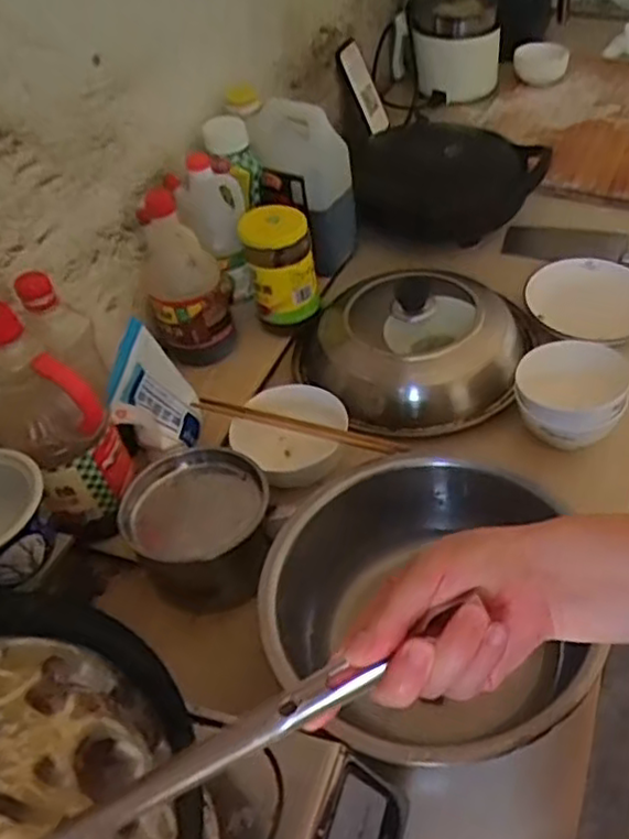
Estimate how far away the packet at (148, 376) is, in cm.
80.0
